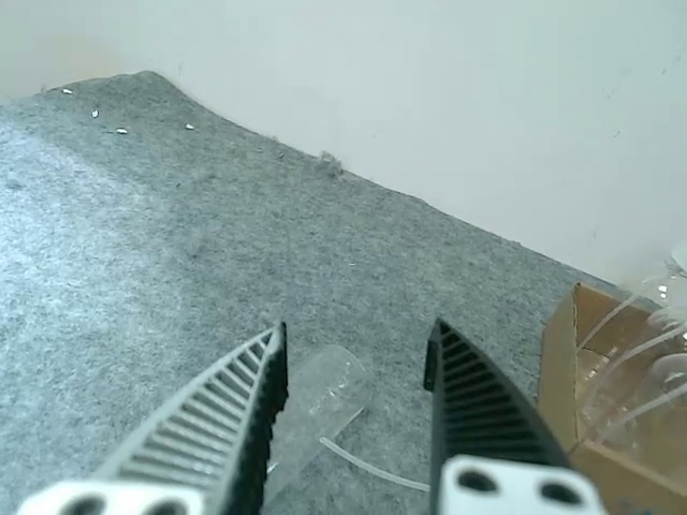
Question: Identify whichever of the thin tube at (373, 469) and pixel (486, 480) lies farther from the camera.
Answer: The thin tube at (373, 469).

Question: Identify whichever of pixel (234, 79) and pixel (34, 229) lies farther from the camera.
Answer: Pixel (234, 79).

Question: Identify whichever of pixel (418, 447) and pixel (133, 449) lies farther from the camera.
Answer: Pixel (418, 447).

Question: Identify whichever of pixel (42, 395) and pixel (186, 317) lies farther from the camera.
Answer: Pixel (186, 317).

